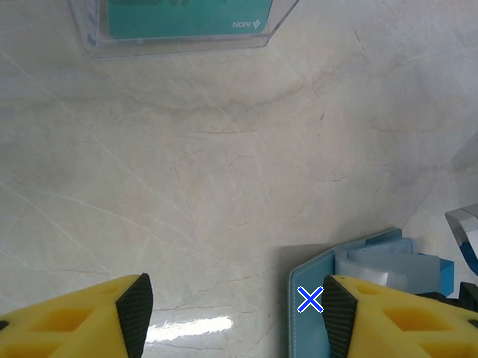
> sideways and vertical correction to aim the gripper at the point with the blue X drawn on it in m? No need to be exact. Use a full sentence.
0.05 m to the right and 0.09 m down to line up with the point with the blue X drawn on it.
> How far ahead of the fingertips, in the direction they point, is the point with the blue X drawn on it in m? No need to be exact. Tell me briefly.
Roughly 0.08 m ahead of the tips.
